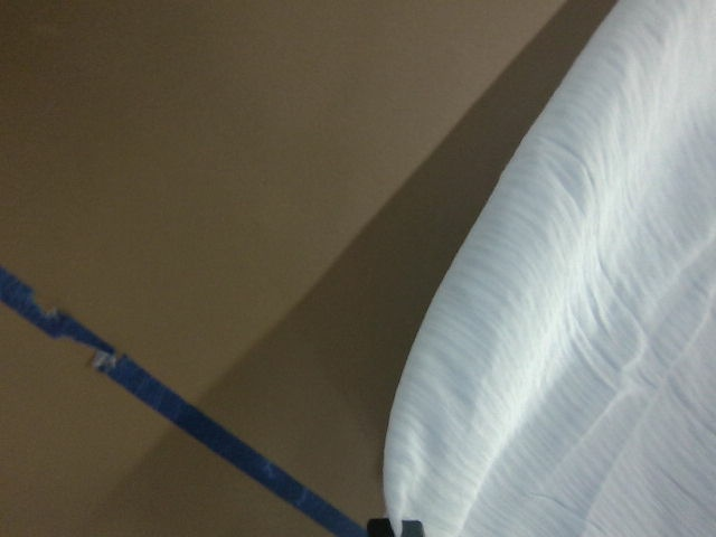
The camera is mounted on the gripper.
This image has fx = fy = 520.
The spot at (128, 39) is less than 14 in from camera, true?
yep
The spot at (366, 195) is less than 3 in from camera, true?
nope
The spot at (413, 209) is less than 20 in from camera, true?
yep
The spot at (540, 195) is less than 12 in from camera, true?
yep
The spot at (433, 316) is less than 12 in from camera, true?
yep
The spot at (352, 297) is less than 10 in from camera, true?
yep
